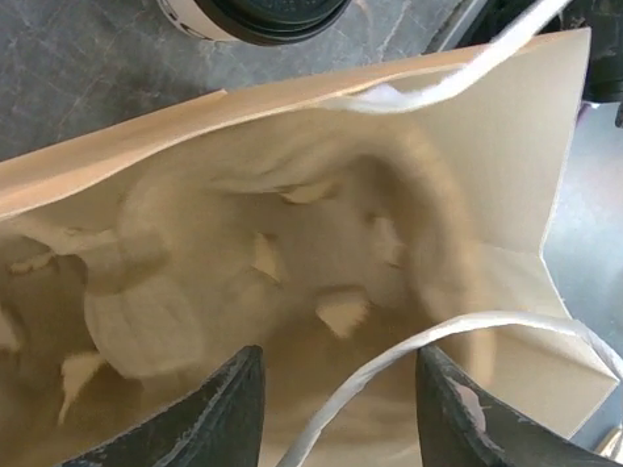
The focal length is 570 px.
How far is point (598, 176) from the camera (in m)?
0.541
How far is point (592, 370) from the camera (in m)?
0.162
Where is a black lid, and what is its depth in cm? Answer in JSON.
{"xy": [272, 4], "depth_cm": 24.2}
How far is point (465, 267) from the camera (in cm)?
15.2
